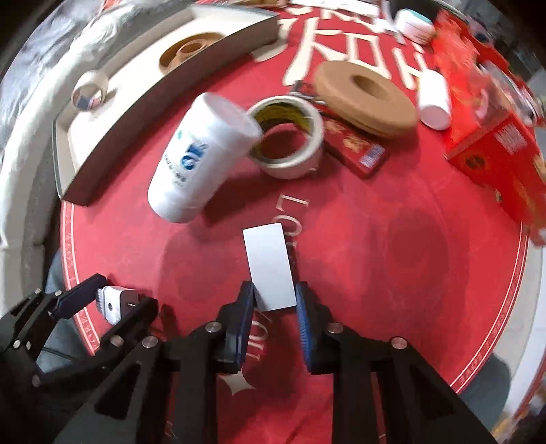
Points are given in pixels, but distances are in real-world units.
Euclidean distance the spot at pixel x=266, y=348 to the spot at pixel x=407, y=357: 0.095 m
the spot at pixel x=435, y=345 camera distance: 0.117 m
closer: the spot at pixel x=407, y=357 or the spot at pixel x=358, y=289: The spot at pixel x=407, y=357
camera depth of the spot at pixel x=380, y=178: 0.137 m
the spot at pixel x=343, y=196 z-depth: 0.136 m
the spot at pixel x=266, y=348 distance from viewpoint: 0.126 m
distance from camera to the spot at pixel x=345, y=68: 0.118 m
